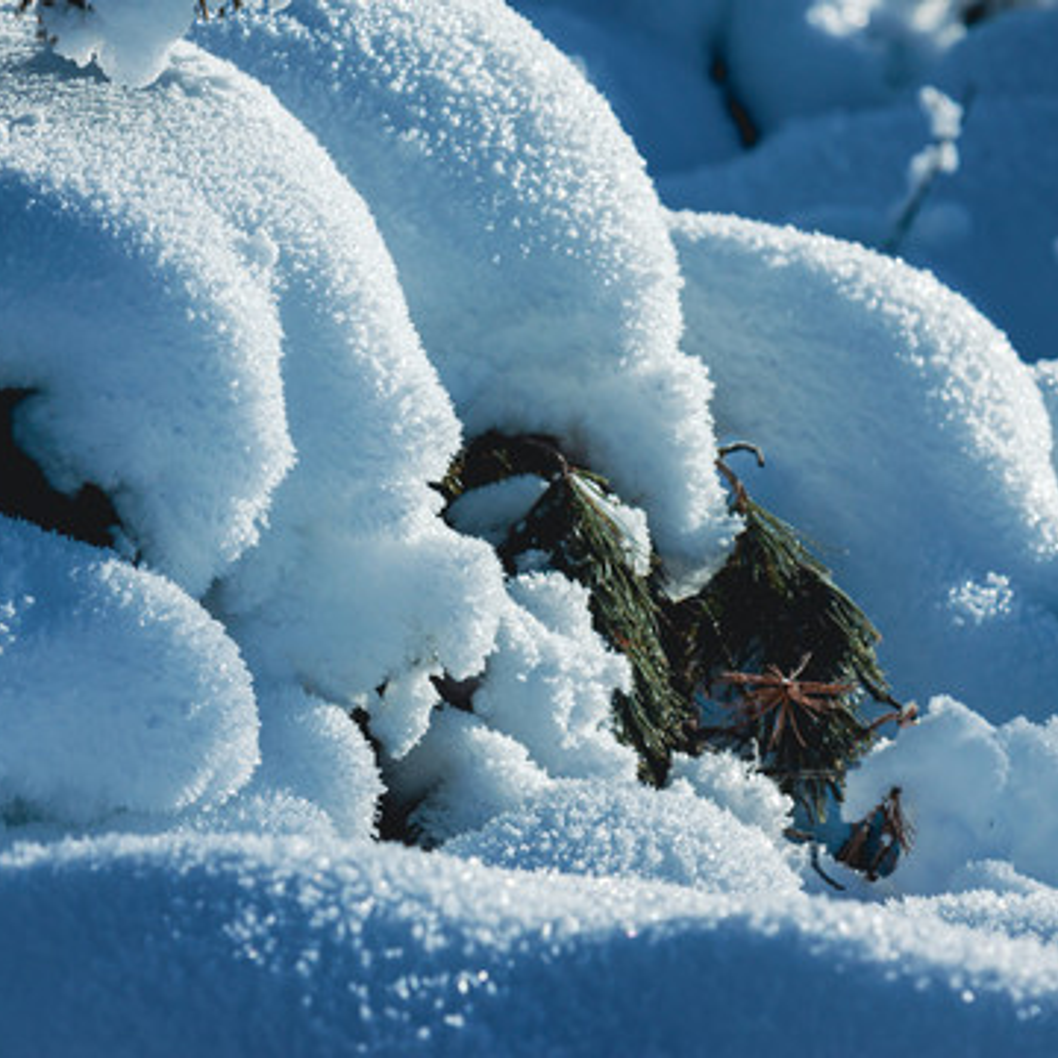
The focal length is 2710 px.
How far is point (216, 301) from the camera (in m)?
0.784
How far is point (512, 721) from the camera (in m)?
0.875
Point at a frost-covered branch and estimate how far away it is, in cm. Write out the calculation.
Pixel: (927, 163)
Opposite edges: (894, 251), (950, 98)
Apparent span = sqrt((950 - 894)**2 + (251 - 98)**2) = 163 px
Real span ~ 10.0 cm
Distance from the camera = focal length * real span / apparent span = 2710 * 10.0 / 163 = 166.3 cm
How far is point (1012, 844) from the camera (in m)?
0.900
